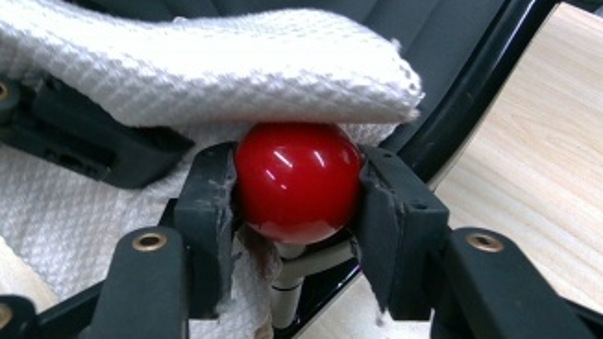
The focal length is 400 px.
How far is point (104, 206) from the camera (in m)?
0.115
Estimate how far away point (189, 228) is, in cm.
7.0
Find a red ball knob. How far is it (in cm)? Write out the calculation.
Position in the image: (298, 158)
Opposite edges: (298, 125), (298, 243)
Size in pixels = 243 - 125 = 118 px
True size ≈ 2.5 cm
Depth = focal length · true size / size in pixels = 400 · 2.5 / 118 = 8.5 cm
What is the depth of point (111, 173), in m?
0.105
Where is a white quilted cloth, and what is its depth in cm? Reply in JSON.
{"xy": [202, 76], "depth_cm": 8.7}
